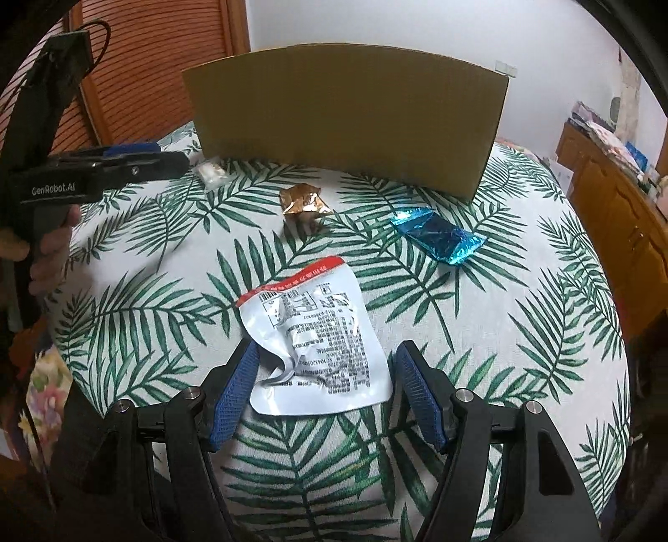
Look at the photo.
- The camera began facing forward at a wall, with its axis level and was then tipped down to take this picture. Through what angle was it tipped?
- ~51°.
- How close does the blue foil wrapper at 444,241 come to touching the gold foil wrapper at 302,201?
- ~0.04 m.
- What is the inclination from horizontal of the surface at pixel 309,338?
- ~12°.
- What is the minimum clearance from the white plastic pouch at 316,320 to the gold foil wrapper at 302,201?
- ~0.04 m.
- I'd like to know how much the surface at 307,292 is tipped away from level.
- ~17°.
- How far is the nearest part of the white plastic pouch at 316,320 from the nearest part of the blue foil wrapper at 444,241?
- ~0.06 m.
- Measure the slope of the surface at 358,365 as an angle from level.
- ~33°.
